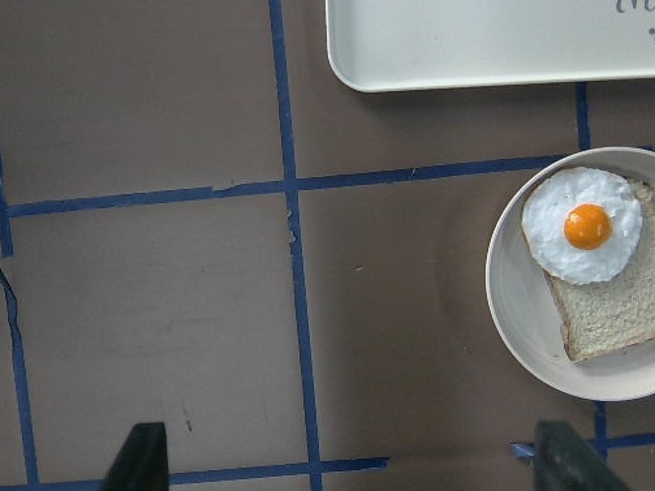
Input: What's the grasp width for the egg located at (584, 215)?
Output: 0.091 metres
